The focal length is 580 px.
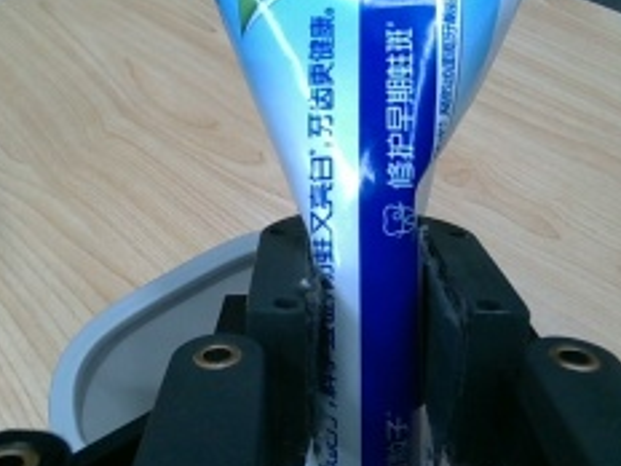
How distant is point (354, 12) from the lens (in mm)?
84

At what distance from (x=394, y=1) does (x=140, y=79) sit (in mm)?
322

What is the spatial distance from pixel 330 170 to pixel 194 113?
277 mm

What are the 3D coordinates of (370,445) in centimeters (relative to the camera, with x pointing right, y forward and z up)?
(0.9, 8.9, -3.3)

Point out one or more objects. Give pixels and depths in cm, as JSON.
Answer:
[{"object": "tube", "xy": [368, 231], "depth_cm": 8.8}]

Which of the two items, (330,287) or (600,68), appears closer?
(330,287)

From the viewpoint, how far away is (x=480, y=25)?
0.088m

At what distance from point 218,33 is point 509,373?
14.32 inches

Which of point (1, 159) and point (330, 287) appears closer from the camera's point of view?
point (330, 287)

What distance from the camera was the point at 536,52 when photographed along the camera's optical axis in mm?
351

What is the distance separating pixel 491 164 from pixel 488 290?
23.8 cm

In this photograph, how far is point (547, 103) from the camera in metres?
0.325

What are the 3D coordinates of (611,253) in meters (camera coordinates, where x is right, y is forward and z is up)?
(0.138, 0.264, -0.009)

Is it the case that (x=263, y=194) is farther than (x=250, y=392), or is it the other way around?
(x=263, y=194)

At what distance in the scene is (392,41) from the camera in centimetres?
8.4

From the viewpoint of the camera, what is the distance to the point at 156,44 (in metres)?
0.395

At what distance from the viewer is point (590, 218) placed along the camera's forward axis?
27.6 centimetres

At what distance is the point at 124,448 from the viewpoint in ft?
0.222
